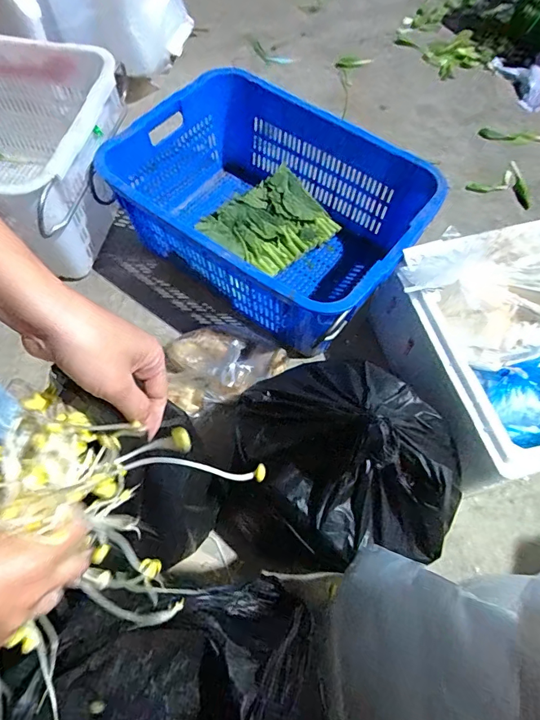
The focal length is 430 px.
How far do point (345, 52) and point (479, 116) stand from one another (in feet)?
1.534

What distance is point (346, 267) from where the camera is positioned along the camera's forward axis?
3.305 ft

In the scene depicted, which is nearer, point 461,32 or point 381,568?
point 381,568

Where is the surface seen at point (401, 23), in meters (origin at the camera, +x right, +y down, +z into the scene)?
(0.413, -1.058, 1.362)

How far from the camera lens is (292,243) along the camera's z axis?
0.945m

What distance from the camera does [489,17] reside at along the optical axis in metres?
1.405

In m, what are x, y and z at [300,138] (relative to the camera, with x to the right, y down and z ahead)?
(0.067, -0.483, 0.944)

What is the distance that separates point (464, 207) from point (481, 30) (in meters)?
0.779

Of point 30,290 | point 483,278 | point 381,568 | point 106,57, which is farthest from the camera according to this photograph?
point 106,57

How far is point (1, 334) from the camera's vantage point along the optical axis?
0.884 meters

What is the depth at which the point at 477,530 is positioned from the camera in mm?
766

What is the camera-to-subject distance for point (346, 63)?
1.337 meters

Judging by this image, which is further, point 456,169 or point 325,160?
point 456,169

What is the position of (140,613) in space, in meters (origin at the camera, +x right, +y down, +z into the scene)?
(-0.102, 0.200, 0.342)

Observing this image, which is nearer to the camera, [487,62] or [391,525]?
[391,525]

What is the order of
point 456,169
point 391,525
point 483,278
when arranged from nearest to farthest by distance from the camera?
1. point 391,525
2. point 483,278
3. point 456,169

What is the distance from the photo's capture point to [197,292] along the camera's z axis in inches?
39.37

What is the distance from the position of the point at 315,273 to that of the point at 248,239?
17.4 cm

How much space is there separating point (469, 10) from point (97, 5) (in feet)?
3.893

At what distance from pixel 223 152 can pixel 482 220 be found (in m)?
0.670

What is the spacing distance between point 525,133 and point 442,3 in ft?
1.922

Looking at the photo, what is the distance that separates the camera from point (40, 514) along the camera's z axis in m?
0.301

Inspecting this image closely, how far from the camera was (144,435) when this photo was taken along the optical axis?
0.355m
